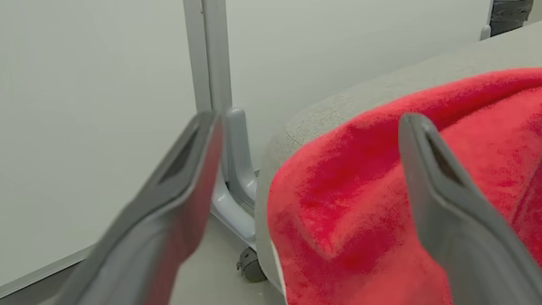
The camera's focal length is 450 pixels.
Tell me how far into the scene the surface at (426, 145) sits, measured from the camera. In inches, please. 4 inches
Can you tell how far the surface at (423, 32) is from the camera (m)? 1.12 meters
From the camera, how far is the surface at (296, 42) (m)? 0.87 meters
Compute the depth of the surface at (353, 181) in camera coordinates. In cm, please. 16 centimeters
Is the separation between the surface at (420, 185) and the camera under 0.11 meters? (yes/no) yes
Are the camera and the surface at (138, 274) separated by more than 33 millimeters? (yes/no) yes
